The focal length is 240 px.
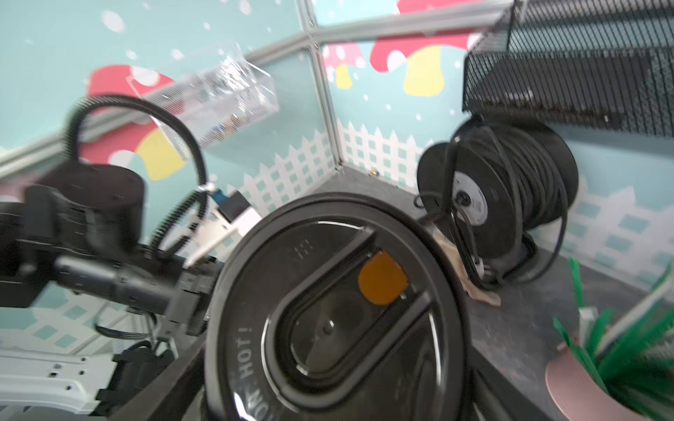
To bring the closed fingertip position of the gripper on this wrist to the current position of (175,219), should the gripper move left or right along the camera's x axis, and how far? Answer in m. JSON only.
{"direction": "left", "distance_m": 0.157}

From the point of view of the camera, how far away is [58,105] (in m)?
0.450

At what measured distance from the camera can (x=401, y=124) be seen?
0.687 meters

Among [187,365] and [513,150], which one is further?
[513,150]

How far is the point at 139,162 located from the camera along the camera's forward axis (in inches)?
22.04

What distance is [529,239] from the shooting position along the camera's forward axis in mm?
534

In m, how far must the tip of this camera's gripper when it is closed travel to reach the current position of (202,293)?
0.197

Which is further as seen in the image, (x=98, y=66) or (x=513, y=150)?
(x=98, y=66)

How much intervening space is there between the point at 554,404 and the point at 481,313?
0.464 feet

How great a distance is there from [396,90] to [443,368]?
68.0 cm

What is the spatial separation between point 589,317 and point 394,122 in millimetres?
573

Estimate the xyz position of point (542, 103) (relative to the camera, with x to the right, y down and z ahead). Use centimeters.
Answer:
(26.2, -11.6, 29.2)

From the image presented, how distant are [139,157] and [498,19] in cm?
75.9

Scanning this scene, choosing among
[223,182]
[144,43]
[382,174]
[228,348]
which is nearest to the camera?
[228,348]

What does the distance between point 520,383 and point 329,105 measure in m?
0.826

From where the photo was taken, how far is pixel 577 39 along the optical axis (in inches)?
12.99

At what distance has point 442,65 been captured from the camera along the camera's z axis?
0.524 meters

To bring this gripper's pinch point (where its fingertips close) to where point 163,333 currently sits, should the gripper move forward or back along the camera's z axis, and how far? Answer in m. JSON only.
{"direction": "forward", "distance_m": 0.124}

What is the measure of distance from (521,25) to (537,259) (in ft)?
1.401

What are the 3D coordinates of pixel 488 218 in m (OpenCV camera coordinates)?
(0.285, 0.024, 0.428)

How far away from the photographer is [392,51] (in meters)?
0.589

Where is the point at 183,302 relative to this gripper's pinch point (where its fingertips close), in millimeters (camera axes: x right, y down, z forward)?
(-142, 37, 129)

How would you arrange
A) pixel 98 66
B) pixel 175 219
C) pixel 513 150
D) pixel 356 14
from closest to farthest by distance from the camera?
pixel 175 219 < pixel 513 150 < pixel 98 66 < pixel 356 14

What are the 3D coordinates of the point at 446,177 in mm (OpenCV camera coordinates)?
(201, -44, 413)

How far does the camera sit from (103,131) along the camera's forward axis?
1.586 ft

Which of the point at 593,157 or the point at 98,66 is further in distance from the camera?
the point at 98,66

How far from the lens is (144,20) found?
48.8cm
